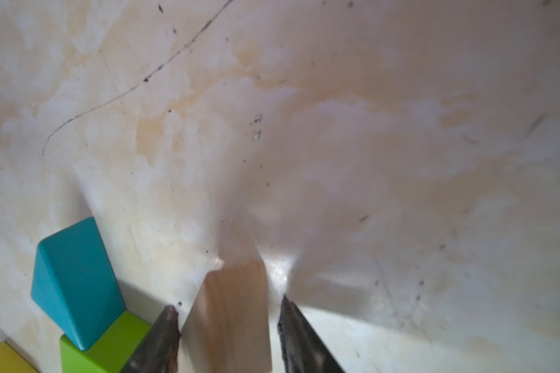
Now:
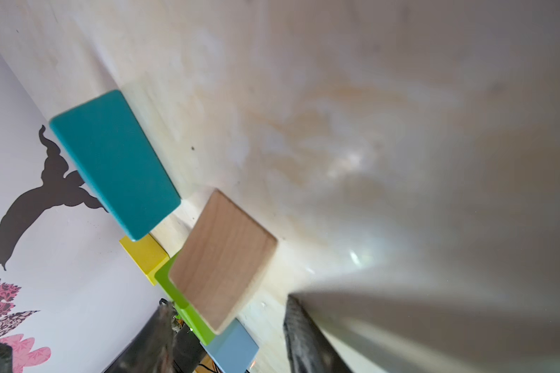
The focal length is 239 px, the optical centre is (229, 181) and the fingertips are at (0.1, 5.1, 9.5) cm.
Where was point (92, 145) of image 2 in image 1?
[68, 265]
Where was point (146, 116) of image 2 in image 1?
[117, 241]
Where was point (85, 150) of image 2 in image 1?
[63, 270]
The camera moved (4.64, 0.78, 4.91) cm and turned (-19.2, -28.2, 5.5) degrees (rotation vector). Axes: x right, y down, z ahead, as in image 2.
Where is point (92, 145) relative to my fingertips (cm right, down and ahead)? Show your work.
Same point in image 1: (68, 265)
Lens distortion: small
Without the rotation = (68, 265) rotated by (19.2, 28.2, -5.5) degrees = (213, 181)
Parallax in x = 213 - 92 = 121 px
Pixels from centre = 213 - 229 = -16 px
Depth = (focal length · move right - pixels from centre · move ahead) / parallax = (239 · 4.64 - (-16) · 4.91) / 121 = (1108.96 - (-78.56)) / 121 = 1187.52 / 121 = 9.8 cm
Right of the camera = (x - centre x) · depth / focal length = (92 - 229) · 9.8 / 239 = -5.6 cm
Down from the camera = (y - centre y) · depth / focal length = (145 - 181) · 9.8 / 239 = -1.5 cm
From the fingertips = (right, down, depth) - fingertips = (-5.6, -1.5, 9.8) - (0.1, 5.1, 9.5) = (-5.7, -6.6, 0.3) cm
Would the fingertips close on that exact spot? no
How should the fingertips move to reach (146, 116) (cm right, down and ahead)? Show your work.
Same point in image 1: (117, 241)
Lens distortion: small
Without the rotation = (117, 241) rotated by (19.2, 28.2, -5.5) degrees = (246, 160)
Parallax in x = 246 - 146 = 100 px
Pixels from centre = 246 - 229 = 17 px
Depth = (focal length · move right - pixels from centre · move ahead) / parallax = (239 · 4.64 - 17 · 4.91) / 100 = (1108.96 - 83.47) / 100 = 1025.49 / 100 = 10.3 cm
Right of the camera ≈ -3.5 cm
Down from the camera ≈ -2.6 cm
From the fingertips = (right, down, depth) - fingertips = (-3.5, -2.6, 10.3) - (0.1, 5.1, 9.5) = (-3.6, -7.7, 0.8) cm
Would the fingertips close on that exact spot? no
